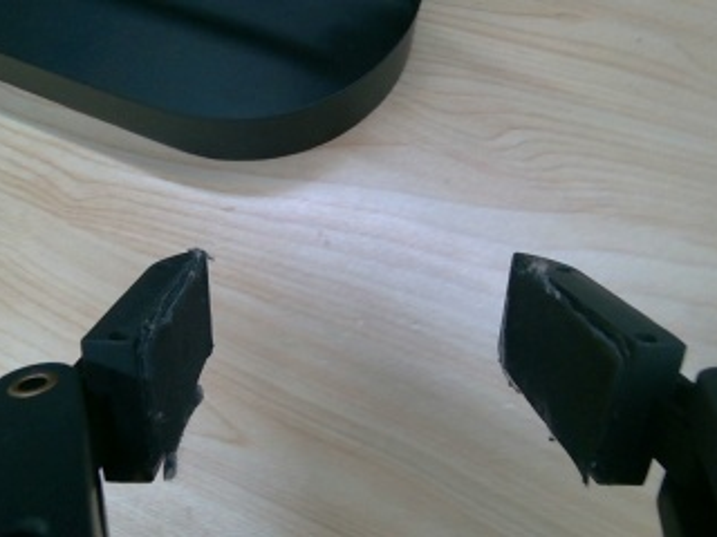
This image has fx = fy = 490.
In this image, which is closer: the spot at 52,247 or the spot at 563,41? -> the spot at 52,247
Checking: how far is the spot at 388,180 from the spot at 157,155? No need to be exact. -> roughly 99 mm
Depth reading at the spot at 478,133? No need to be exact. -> roughly 214 mm
